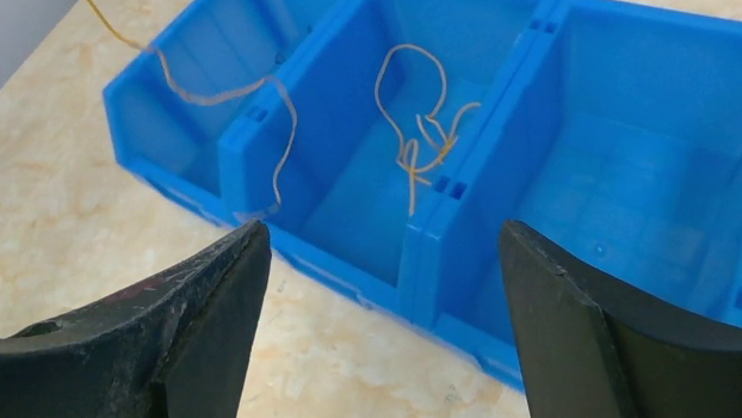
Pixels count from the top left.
The blue bin located at 625,145 — how far ahead of the fingertips along the approach axis?
[1] 0.185 metres
[2] 0.290 metres
=> [1] 0.185 metres
Work out how far left or right the blue bin located at 625,145 is from the claw.
[1] 0.180 metres right
[2] 0.180 metres left
=> [1] 0.180 metres right
